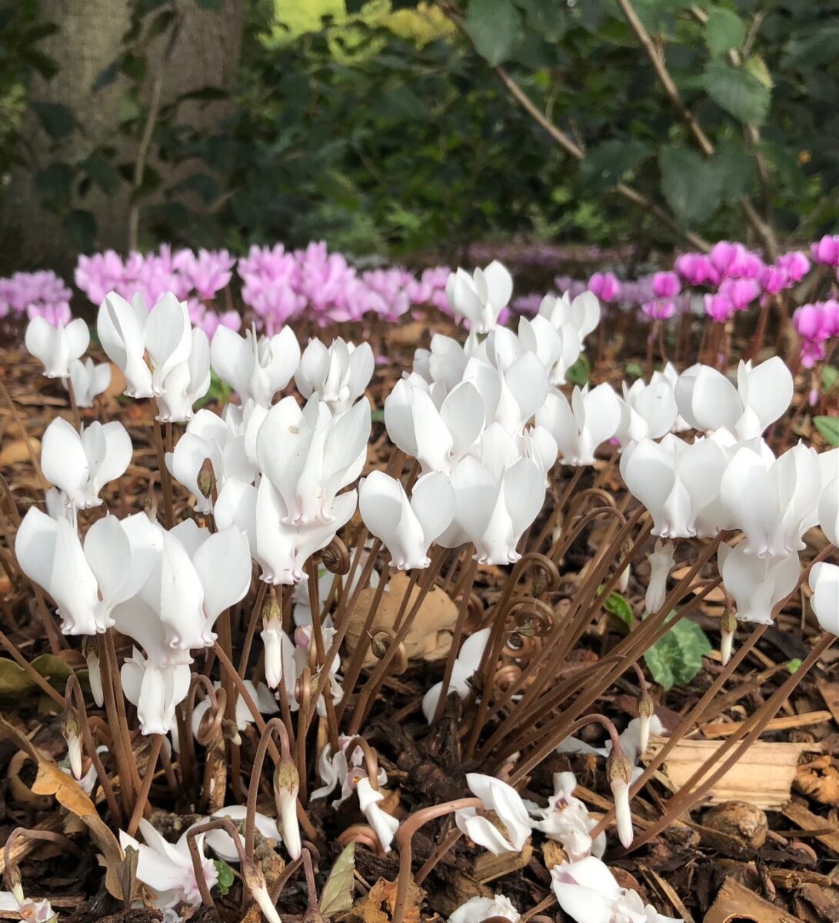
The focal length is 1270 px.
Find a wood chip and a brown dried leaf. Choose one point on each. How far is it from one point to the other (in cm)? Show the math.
Wood chip: pixel (745, 774), depth ≈ 34.8 cm
Brown dried leaf: pixel (422, 627), depth ≈ 38.1 cm
Offset in the image plane ≈ 9.6 cm
Depth offset = 38.1 − 34.8 = 3.3 cm
Total distance = √(offset in the image plane² + depth offset²) = √(9.6² + 3.3²) = 10.2 cm
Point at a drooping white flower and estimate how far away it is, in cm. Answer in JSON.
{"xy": [82, 568], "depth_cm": 25.3}
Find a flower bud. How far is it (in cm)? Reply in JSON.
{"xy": [620, 792], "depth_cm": 28.7}
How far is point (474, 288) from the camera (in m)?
0.41
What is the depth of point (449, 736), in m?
0.34
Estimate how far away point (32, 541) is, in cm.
25.8
